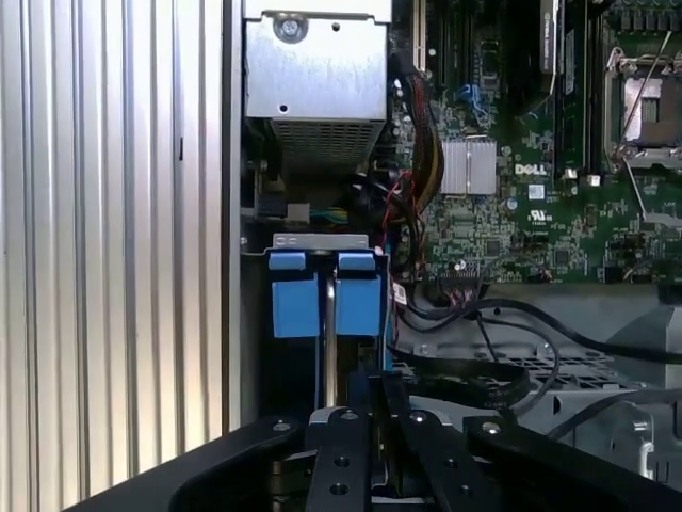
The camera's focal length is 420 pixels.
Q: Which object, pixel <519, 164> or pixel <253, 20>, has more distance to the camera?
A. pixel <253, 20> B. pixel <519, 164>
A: B.
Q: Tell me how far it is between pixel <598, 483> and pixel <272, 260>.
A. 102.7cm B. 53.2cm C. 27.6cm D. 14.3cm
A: D.
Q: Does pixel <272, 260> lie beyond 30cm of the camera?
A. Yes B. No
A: B.
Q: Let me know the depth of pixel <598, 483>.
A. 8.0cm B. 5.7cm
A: A.
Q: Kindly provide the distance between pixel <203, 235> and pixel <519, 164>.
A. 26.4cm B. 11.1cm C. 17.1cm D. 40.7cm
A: A.
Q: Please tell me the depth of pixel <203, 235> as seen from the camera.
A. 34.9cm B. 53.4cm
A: A.
